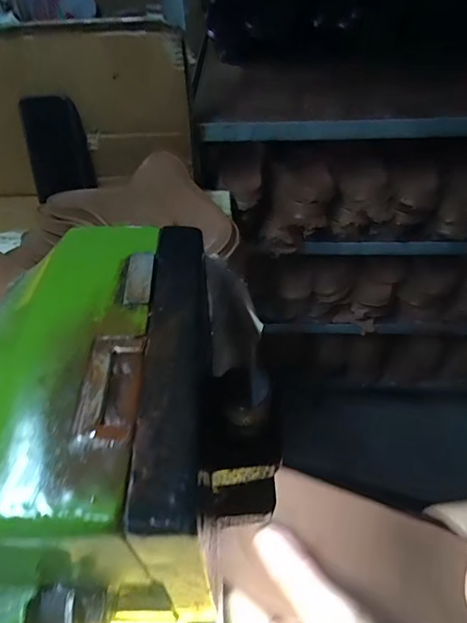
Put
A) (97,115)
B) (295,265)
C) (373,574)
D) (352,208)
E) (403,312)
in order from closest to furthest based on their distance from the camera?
(373,574)
(97,115)
(352,208)
(295,265)
(403,312)

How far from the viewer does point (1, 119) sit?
738 mm

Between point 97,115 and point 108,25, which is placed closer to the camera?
point 108,25

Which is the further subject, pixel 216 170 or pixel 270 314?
pixel 270 314

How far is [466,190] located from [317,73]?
0.341 metres

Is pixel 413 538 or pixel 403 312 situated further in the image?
pixel 403 312

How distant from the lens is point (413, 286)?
3.151 ft

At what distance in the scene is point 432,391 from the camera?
1.257 m

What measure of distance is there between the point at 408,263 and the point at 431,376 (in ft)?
1.545

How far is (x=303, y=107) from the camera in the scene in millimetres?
871

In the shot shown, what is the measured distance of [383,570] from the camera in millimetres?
299

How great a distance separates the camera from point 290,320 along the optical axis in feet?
3.387

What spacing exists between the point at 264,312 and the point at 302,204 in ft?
0.989

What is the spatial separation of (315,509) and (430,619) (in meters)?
0.123

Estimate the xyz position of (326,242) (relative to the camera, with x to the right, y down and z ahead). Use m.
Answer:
(0.175, -0.130, 0.861)

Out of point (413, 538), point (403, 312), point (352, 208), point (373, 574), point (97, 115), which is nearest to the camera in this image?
point (373, 574)

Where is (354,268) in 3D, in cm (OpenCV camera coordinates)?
(24.6, -8.6, 92.8)

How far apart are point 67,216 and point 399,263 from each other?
2.111ft

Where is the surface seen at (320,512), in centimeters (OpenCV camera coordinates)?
(5.6, 12.9, 28.5)

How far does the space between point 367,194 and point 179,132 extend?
0.357 m

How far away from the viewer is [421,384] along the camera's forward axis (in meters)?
1.250

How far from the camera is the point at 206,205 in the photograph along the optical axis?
533 mm

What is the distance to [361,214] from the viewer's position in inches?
32.41
